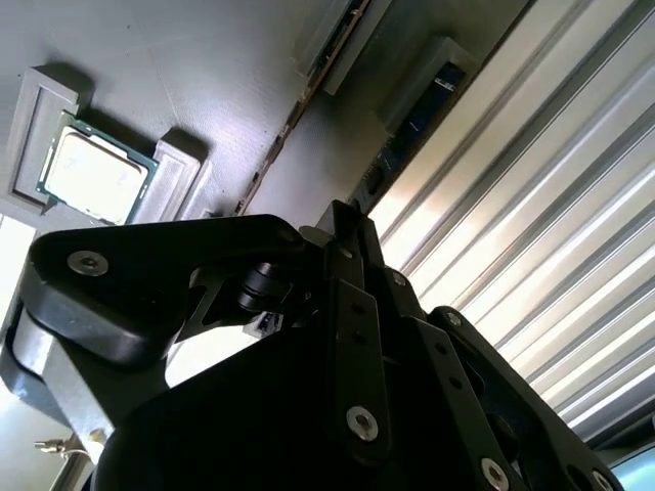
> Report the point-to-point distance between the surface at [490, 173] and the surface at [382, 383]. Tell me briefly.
Roughly 13.9 centimetres.
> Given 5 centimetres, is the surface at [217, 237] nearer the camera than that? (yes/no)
No
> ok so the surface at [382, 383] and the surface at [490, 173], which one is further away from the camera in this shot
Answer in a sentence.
I think the surface at [490, 173].
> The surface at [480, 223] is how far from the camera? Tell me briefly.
Approximately 19.6 centimetres.
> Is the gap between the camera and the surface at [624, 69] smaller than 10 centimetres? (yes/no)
No
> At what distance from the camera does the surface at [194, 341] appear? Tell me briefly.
22.9 centimetres, roughly.
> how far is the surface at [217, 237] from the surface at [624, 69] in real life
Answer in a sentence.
The distance is about 17.4 centimetres.
